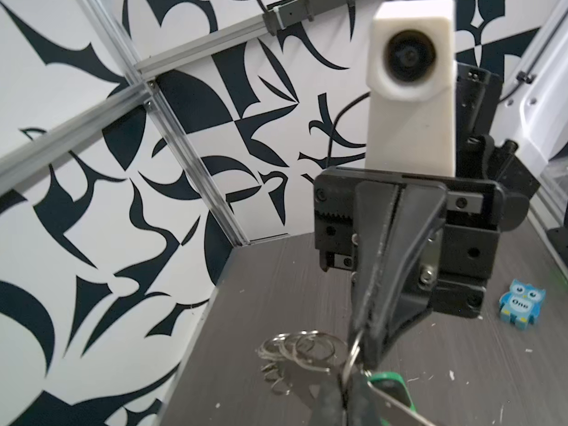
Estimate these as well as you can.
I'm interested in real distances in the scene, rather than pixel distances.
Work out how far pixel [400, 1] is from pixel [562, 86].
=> Looks like 7.8 inches.
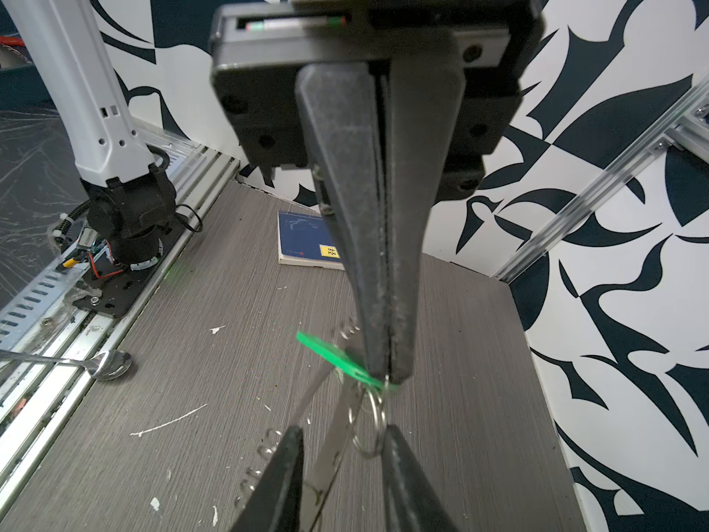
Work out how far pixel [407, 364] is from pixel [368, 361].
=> Looks like 0.4 inches.
